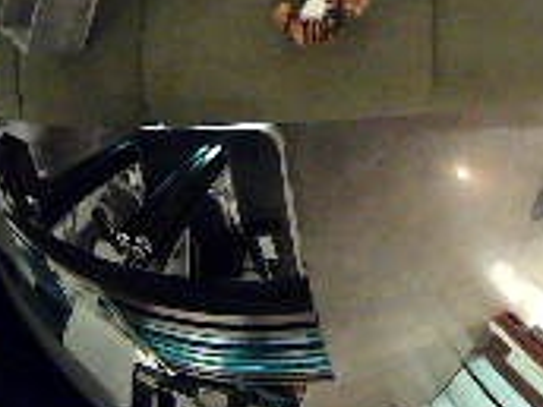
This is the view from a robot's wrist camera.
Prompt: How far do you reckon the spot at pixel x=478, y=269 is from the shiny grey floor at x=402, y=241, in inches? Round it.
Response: 29 in

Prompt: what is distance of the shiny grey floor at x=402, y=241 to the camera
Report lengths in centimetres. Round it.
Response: 111 cm

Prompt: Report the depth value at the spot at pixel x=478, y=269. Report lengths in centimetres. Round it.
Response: 126 cm

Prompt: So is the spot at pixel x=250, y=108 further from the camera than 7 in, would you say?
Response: Yes

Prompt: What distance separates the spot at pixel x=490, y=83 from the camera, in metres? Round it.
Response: 0.32 m

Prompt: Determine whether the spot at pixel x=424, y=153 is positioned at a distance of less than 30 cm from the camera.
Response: No

